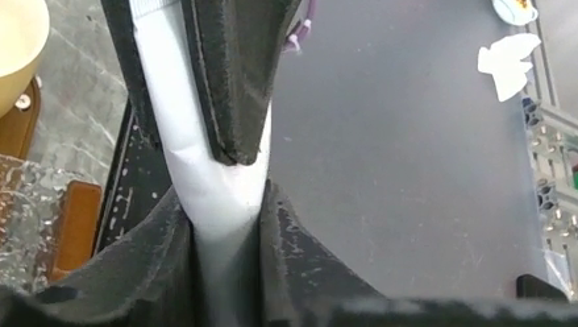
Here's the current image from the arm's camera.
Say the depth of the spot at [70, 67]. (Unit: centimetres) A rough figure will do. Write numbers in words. forty-five centimetres
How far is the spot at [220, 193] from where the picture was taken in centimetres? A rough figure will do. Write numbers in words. eleven centimetres
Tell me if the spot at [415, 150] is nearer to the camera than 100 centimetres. yes
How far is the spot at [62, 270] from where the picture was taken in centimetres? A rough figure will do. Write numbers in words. thirty-one centimetres
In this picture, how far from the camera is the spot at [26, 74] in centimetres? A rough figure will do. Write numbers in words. thirty-one centimetres
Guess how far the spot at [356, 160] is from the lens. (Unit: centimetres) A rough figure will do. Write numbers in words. fifty-eight centimetres
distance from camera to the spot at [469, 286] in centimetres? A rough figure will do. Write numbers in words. sixty centimetres
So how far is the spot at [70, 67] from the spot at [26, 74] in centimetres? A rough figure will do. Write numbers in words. fifteen centimetres
